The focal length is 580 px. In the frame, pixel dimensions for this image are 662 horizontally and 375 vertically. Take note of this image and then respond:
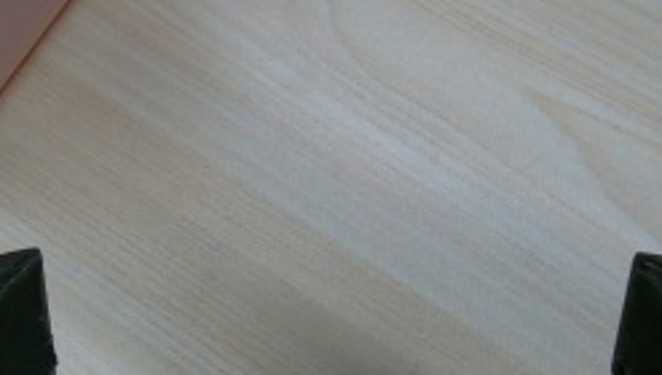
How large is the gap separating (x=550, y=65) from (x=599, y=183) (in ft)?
0.125

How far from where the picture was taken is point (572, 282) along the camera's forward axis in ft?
0.530

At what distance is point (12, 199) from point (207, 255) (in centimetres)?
6.1

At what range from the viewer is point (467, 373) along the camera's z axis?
0.153 meters

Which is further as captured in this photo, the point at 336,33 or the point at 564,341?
the point at 336,33

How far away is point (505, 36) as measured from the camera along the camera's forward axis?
185 mm

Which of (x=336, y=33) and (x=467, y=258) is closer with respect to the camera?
(x=467, y=258)

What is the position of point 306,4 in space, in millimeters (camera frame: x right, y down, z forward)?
(-8, -57, 187)

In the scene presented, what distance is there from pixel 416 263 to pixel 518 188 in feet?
0.120

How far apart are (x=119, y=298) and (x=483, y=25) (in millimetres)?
135

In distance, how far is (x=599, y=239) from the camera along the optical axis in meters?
0.166

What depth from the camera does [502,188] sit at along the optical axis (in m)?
0.169

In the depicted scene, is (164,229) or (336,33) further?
(336,33)

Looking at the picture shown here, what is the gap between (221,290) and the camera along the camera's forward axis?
0.157 m

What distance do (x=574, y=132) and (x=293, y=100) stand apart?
0.268ft

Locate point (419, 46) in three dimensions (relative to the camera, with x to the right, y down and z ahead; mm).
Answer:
(26, -42, 183)

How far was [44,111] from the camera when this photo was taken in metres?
0.172

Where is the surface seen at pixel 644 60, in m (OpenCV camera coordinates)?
(0.092, -0.037, 0.183)

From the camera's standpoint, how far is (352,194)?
0.548 feet

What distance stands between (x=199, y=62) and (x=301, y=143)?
0.041m

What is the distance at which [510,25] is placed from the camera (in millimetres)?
186
